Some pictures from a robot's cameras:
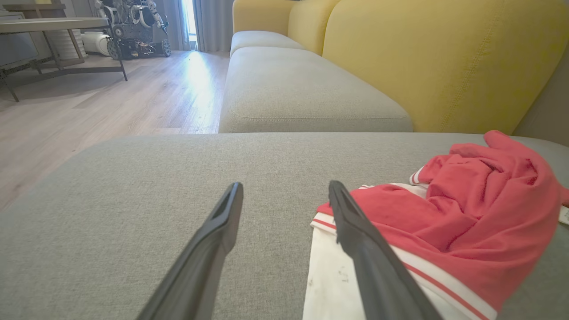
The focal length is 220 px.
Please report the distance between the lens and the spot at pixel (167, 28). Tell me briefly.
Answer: It's roughly 286.1 cm from the lens.
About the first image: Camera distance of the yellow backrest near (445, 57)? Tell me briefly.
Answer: About 57.1 cm from the camera.
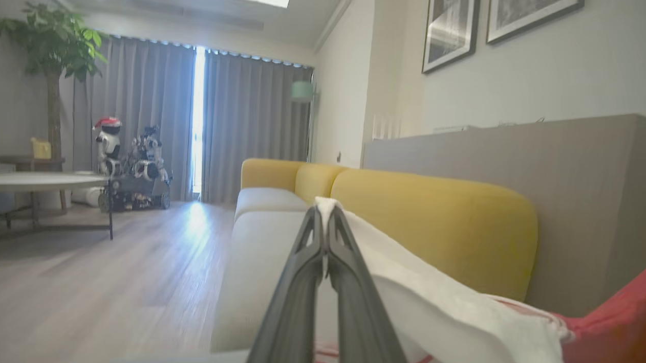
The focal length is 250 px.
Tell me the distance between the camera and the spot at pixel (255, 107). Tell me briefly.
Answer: Maybe 363.1 cm.
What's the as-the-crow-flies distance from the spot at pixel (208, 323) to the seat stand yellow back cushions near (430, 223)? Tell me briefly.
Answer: It comes to 97.9 cm.
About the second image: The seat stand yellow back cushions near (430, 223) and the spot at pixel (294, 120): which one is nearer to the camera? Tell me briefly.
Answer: The seat stand yellow back cushions near (430, 223), I think.
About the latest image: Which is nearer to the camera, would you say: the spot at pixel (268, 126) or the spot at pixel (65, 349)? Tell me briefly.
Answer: That's the spot at pixel (65, 349).
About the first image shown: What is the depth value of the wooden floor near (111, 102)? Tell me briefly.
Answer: 139.5 cm.
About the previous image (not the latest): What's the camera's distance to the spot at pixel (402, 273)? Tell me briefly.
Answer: 6.1 cm, roughly.
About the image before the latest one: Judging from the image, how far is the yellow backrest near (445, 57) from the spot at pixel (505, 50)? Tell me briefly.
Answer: Straight line: 12.7 cm.
